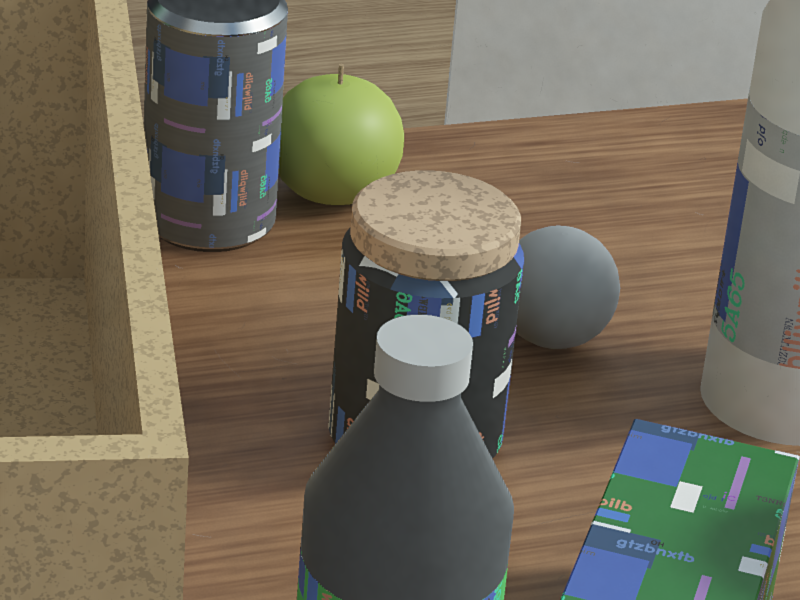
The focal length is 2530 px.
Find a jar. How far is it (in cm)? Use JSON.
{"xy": [432, 271], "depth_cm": 101.5}
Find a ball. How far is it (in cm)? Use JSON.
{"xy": [565, 287], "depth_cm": 113.7}
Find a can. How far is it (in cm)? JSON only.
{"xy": [214, 118], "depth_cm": 118.2}
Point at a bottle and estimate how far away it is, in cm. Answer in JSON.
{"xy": [409, 484], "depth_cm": 78.7}
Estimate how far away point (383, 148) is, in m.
1.244
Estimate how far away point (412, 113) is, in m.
3.423
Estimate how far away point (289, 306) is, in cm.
118.7
